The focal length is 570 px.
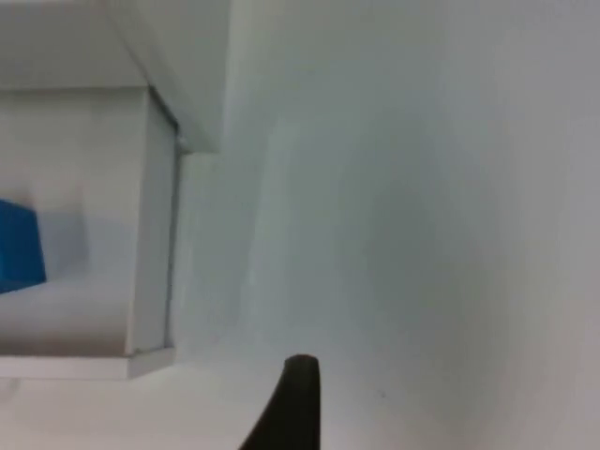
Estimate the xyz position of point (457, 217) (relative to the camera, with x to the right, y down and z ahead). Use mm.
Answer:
(106, -16, 381)

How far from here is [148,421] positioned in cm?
36.4

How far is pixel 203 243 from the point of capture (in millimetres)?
393

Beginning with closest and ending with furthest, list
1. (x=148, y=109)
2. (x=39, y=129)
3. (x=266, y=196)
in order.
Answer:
(x=148, y=109)
(x=266, y=196)
(x=39, y=129)

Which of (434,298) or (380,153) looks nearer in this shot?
(434,298)

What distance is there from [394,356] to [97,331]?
196 millimetres

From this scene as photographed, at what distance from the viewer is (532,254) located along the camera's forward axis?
0.370 meters

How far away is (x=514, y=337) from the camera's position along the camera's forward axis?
0.357 meters

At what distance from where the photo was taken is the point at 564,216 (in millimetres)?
375

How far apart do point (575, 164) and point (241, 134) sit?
0.750 ft

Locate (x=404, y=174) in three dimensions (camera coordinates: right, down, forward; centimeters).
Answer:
(7.3, -4.6, 39.3)

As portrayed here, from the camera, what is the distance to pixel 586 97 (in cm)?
39.6

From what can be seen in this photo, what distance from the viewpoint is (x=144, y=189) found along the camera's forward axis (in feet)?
1.073

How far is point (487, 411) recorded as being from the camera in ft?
1.137

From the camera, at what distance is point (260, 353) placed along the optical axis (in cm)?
36.9

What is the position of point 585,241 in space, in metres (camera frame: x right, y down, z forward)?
(0.183, 0.000, 0.369)

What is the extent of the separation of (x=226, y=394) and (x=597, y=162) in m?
0.287

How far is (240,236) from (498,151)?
0.185 metres

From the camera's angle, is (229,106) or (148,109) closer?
(148,109)

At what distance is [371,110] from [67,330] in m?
0.258

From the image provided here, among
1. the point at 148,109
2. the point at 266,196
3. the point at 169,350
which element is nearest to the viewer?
the point at 148,109

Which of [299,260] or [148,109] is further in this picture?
[299,260]

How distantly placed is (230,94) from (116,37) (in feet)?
0.518
